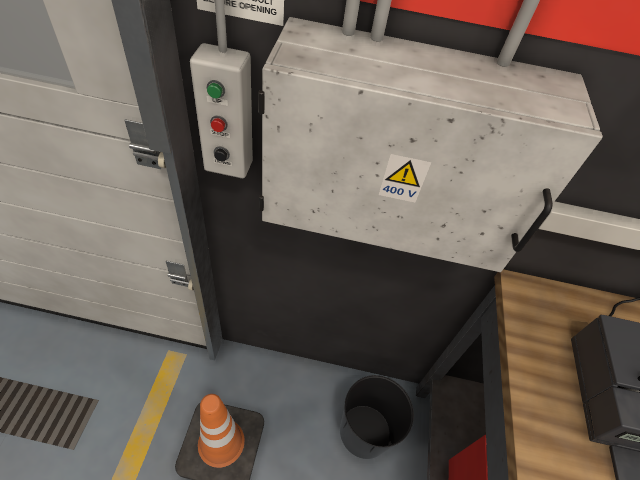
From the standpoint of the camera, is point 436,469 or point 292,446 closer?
point 436,469

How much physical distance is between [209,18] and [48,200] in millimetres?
771

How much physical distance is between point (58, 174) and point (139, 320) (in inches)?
30.84

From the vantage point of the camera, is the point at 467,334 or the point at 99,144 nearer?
the point at 99,144

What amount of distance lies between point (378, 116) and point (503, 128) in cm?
19.0

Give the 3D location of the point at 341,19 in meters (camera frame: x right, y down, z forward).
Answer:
(0.038, -0.385, 0.774)

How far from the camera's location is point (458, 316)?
1418 mm

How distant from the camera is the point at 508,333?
1067 millimetres

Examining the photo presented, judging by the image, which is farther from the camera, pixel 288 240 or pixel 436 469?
pixel 436 469

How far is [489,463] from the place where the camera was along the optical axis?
1.03 m

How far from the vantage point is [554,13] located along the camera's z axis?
0.70 metres

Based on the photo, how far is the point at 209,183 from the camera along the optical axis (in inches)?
45.71

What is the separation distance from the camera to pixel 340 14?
0.77 meters

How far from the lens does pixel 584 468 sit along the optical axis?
892 mm

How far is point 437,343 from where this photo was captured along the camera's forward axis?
1.58m

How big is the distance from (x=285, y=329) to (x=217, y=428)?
467mm

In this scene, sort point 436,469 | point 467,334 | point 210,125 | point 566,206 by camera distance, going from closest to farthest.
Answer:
1. point 210,125
2. point 566,206
3. point 467,334
4. point 436,469

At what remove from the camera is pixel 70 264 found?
1.52 metres

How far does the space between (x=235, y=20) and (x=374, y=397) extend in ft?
4.59

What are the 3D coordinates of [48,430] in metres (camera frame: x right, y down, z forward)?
(-0.985, 0.691, 1.609)

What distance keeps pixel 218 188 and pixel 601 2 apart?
88.3cm

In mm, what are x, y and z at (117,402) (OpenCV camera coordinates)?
(-773, 621, 1693)

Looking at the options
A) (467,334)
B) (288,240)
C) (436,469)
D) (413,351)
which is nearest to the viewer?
(288,240)
